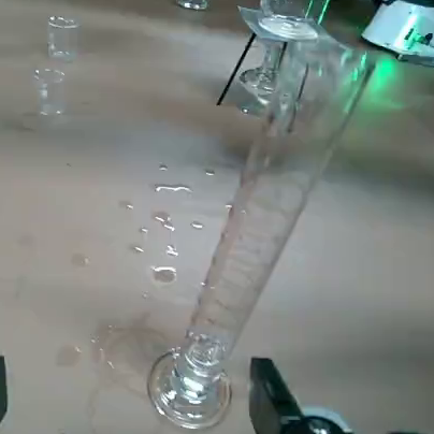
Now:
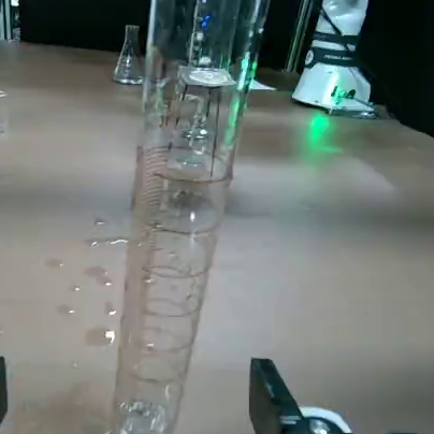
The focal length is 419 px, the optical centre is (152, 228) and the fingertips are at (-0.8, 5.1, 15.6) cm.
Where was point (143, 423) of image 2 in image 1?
[204, 349]
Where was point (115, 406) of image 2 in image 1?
[187, 335]
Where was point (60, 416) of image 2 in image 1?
[135, 333]
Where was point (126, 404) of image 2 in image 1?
[194, 334]
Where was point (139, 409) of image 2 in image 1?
[202, 339]
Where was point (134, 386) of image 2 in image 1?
[202, 323]
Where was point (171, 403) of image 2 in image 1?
[229, 338]
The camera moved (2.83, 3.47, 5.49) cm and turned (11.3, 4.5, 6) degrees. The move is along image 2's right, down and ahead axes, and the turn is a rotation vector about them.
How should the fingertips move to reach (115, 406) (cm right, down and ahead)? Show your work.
Match in image 1: (187, 335)
Lens distortion: small
Without the rotation = (187, 335) rotated by (-11.3, -4.5, -6) degrees = (172, 425)
Disparity in x = 172 - 115 = 57 px
Pixels from centre = 172 - 152 = 20 px
Depth = (focal length * move right - pixels from centre * move ahead) / disparity = (419 * 2.83 - 20 * 5.49) / 57 = (1185.77 - 109.8) / 57 = 1075.97 / 57 = 18.9 cm
Right of the camera = (x - centre x) * depth / focal length = (115 - 152) * 18.9 / 419 = -1.7 cm
Down from the camera = (y - centre y) * depth / focal length = (406 - 228) * 18.9 / 419 = 8.0 cm
Offset = (right, down, depth) - fingertips = (-1.7, 8.0, 18.9) - (-0.8, 5.1, 15.6) = (-0.9, 2.9, 3.3) cm
Between the fingers? no
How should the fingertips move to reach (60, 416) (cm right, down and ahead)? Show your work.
Match in image 1: (135, 333)
Lens distortion: small
Without the rotation = (135, 333) rotated by (-11.3, -4.5, -6) degrees = (116, 431)
Disparity in x = 116 - 60 = 56 px
Pixels from centre = 116 - 152 = -36 px
Depth = (focal length * move right - pixels from centre * move ahead) / disparity = (419 * 2.83 - (-36) * 5.49) / 56 = (1185.77 - (-197.64)) / 56 = 1383.41 / 56 = 24.7 cm
Right of the camera = (x - centre x) * depth / focal length = (60 - 152) * 24.7 / 419 = -5.4 cm
Down from the camera = (y - centre y) * depth / focal length = (416 - 228) * 24.7 / 419 = 11.1 cm
Offset = (right, down, depth) - fingertips = (-5.4, 11.1, 24.7) - (-0.8, 5.1, 15.6) = (-4.6, 6.0, 9.1) cm
Between the fingers? no
